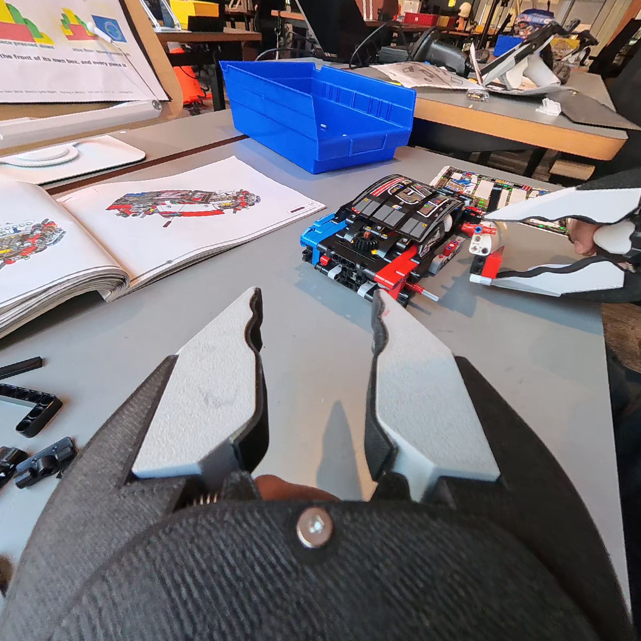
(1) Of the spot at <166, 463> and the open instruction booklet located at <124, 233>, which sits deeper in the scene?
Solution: The open instruction booklet located at <124, 233>
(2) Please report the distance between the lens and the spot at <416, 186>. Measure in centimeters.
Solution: 28.5 centimeters
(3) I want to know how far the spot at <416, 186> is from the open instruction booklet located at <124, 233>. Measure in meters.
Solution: 0.288 meters
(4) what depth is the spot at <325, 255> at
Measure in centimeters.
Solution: 25.5 centimeters
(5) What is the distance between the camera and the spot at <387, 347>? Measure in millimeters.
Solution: 95 millimeters
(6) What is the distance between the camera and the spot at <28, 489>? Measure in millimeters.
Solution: 149 millimeters
